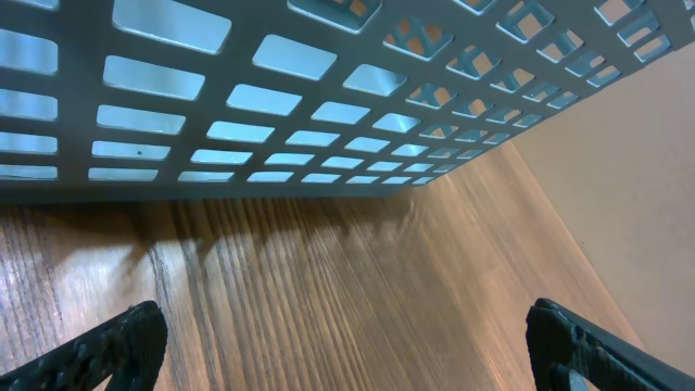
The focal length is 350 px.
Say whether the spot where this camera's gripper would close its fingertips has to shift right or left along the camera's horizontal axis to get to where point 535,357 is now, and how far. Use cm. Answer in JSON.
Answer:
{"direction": "right", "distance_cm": 4.8}

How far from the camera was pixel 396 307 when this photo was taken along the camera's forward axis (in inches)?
11.07

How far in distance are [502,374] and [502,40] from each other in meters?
0.295

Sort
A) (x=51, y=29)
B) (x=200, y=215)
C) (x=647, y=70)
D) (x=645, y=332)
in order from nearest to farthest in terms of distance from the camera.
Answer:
(x=51, y=29) → (x=200, y=215) → (x=647, y=70) → (x=645, y=332)

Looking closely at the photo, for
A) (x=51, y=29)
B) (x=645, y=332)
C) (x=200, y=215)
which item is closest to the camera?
(x=51, y=29)

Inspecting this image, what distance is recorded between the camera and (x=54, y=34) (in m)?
0.084

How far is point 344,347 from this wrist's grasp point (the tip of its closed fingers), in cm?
15.8

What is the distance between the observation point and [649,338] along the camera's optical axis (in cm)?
51.8

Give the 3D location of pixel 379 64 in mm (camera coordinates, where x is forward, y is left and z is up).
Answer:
(127, -11, 47)

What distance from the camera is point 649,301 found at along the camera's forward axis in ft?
1.685

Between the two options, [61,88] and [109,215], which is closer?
[61,88]

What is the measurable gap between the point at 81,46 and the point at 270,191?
163mm

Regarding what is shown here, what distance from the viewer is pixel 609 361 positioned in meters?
0.065

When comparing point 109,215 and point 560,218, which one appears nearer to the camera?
point 109,215

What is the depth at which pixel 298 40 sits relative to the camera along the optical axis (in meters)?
0.106

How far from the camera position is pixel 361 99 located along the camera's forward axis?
0.478 ft

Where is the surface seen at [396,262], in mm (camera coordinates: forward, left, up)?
(307, -42, -57)

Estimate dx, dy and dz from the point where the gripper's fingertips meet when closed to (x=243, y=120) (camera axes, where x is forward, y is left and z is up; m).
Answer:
(0.043, 0.040, 0.064)

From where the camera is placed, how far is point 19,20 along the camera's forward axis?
0.260 ft

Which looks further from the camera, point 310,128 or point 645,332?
point 645,332

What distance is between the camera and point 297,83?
0.125m

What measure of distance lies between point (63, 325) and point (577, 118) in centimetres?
65.7

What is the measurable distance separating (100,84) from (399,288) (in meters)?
0.248

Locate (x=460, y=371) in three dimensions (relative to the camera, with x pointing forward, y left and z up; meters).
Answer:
(0.287, -0.092, -0.144)

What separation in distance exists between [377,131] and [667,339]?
603 mm

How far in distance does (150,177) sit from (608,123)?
2.010 feet

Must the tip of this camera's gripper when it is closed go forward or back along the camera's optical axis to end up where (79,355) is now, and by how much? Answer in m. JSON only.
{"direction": "back", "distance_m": 0.028}
